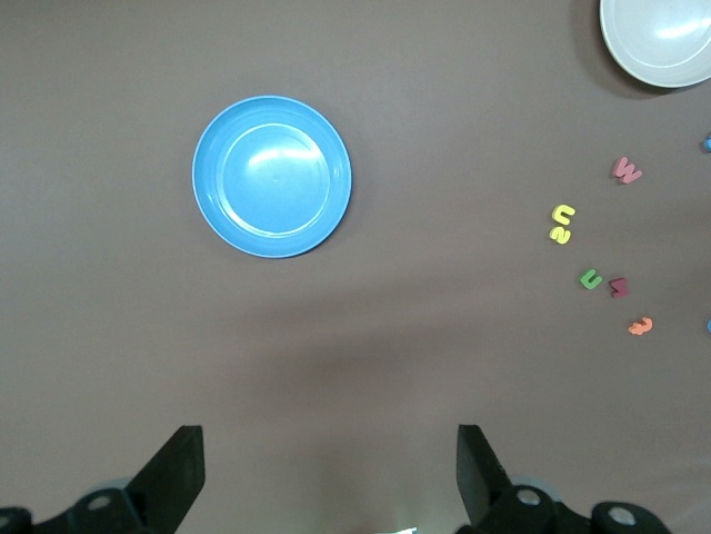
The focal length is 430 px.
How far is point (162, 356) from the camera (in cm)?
59.6
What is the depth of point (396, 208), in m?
0.567
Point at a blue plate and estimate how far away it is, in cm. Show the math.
Position in the image: (270, 164)
Edges: (272, 96), (272, 257)
Apparent span = 257 − 96 = 161 px
True span ≈ 19.8 cm
Depth = focal length × true span ÷ apparent span = 430 × 19.8 ÷ 161 = 52.9 cm
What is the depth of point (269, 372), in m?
0.604
